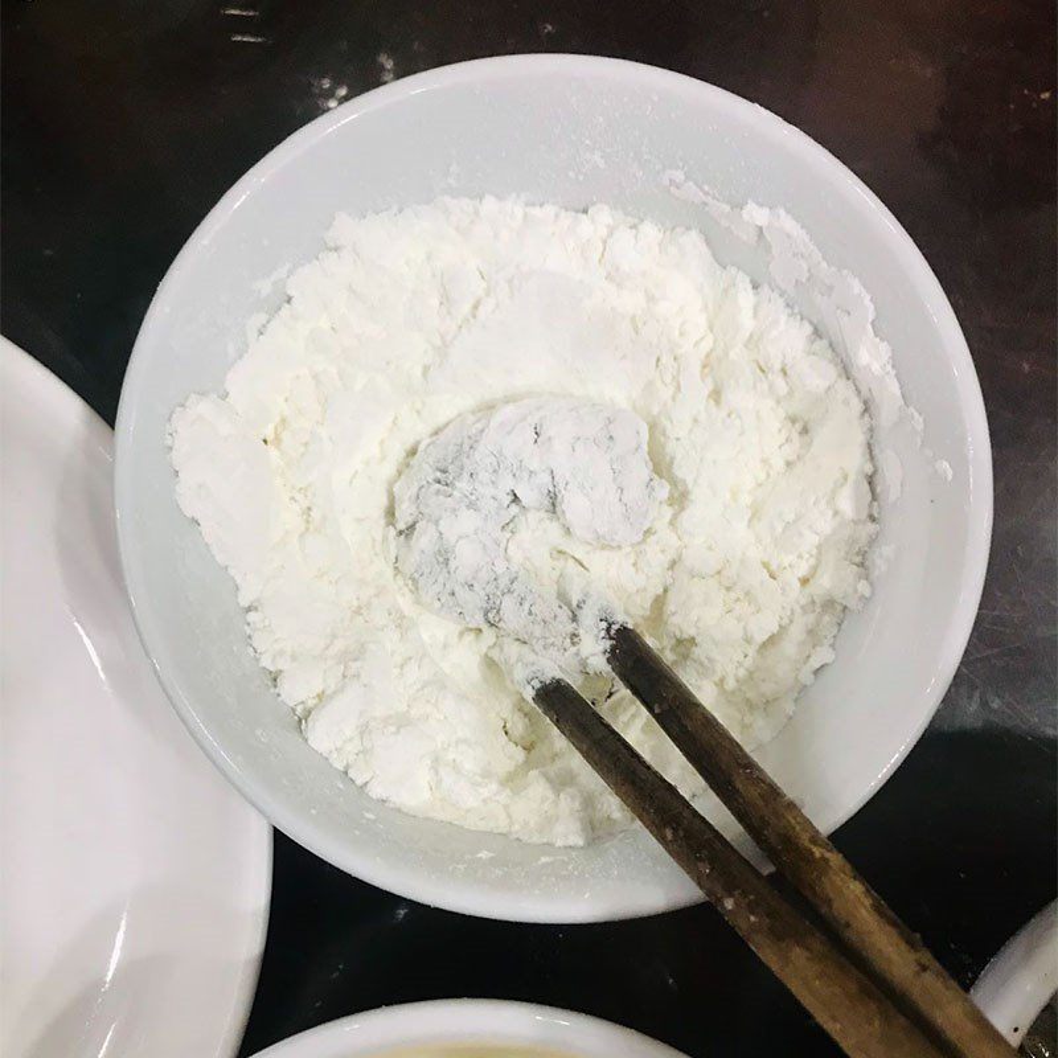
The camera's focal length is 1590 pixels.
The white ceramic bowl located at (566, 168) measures 13.3 cm across.
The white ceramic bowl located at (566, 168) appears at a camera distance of 26.0 cm.
